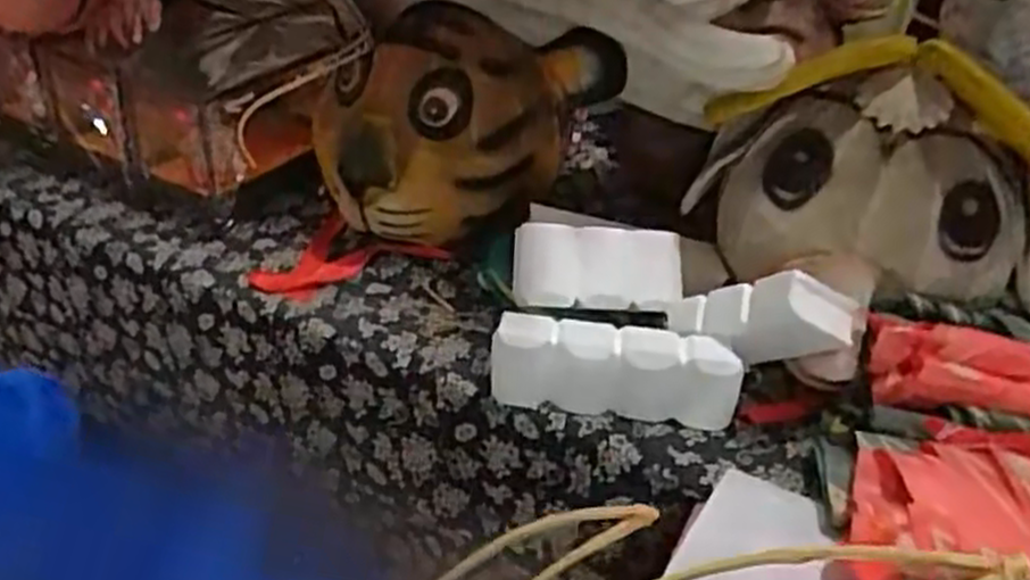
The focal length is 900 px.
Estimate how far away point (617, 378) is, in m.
1.01
